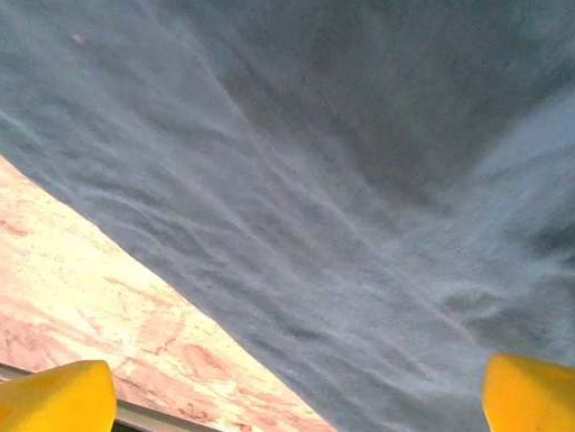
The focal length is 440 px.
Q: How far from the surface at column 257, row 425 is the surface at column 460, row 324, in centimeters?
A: 16.6
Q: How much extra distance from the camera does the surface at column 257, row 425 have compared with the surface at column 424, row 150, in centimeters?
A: 14.9
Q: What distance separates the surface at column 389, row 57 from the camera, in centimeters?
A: 9.5
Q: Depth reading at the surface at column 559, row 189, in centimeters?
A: 9.5
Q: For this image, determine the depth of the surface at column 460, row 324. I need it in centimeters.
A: 13.2
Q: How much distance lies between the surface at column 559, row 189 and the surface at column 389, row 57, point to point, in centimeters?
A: 4.7
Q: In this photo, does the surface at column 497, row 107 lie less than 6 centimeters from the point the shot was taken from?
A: No
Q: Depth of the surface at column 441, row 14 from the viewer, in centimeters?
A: 8.5
